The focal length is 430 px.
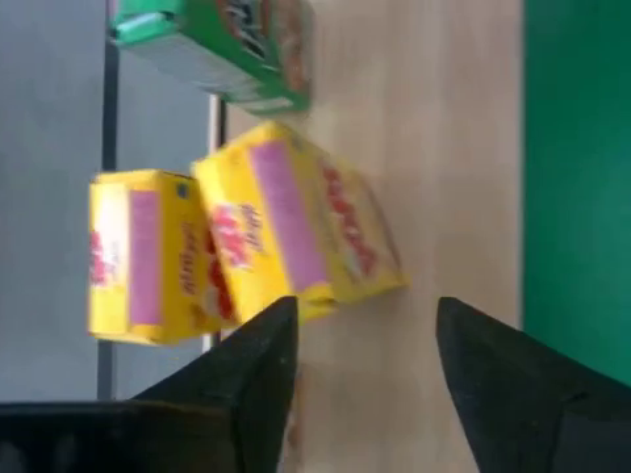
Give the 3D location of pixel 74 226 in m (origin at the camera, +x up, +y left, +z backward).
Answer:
(0.037, 0.894, -1.600)

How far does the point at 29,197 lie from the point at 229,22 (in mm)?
1848

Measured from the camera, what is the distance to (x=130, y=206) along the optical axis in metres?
0.177

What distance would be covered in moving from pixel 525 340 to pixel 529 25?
0.268 metres

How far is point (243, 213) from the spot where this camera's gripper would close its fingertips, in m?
0.067

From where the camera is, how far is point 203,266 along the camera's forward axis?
0.657 ft

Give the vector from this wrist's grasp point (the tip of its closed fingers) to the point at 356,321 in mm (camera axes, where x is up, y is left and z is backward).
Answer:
(-33, -12, -158)

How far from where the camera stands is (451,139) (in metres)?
0.248

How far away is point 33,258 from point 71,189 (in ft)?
1.077

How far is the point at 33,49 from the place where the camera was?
1.727 meters

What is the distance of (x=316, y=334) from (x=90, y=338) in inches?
60.97

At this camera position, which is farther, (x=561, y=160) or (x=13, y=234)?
(x=13, y=234)

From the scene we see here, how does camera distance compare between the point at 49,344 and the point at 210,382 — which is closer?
the point at 210,382

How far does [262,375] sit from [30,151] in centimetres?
201.2

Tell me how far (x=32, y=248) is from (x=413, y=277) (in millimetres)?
1847

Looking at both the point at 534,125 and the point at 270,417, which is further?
the point at 534,125

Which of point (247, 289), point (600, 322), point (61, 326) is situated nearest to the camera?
point (247, 289)

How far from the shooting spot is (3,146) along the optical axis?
5.835 feet

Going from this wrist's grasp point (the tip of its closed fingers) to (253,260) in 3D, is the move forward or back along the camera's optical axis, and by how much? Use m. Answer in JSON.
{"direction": "forward", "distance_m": 0.044}

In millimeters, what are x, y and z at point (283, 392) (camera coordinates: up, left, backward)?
(-32, 7, -87)

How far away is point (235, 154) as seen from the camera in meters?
0.159

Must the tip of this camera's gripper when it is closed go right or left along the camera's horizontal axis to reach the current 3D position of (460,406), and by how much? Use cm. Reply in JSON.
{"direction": "right", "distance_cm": 1.7}

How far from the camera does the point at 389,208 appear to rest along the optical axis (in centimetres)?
26.1

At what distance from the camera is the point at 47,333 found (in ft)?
5.390

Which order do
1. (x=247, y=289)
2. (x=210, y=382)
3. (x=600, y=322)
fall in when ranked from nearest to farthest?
(x=210, y=382) < (x=247, y=289) < (x=600, y=322)

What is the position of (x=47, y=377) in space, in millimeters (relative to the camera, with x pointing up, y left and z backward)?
(-539, 1019, -1638)

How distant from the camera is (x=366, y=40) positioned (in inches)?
10.63
